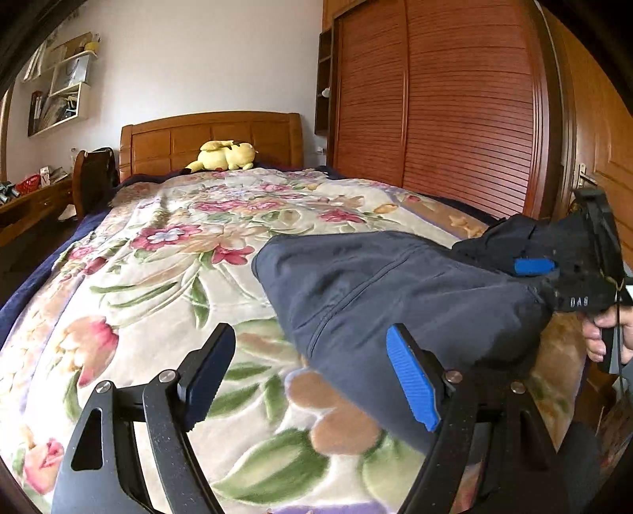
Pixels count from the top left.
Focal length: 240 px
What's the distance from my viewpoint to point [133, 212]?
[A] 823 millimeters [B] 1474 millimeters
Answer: A
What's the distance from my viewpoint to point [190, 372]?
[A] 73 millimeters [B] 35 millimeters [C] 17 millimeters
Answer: A
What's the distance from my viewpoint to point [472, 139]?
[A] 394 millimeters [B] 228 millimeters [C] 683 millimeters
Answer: C
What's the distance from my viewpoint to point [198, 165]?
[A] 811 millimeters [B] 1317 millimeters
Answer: B
